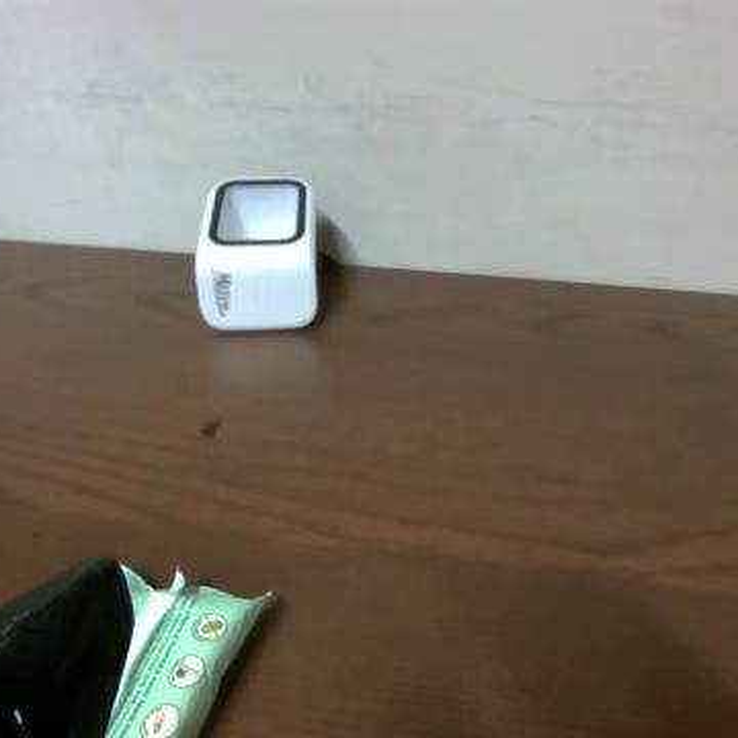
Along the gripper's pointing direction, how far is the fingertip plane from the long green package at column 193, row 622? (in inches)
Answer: 4.5 inches
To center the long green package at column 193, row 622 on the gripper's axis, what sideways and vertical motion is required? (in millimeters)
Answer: 99 millimeters left and 121 millimeters down
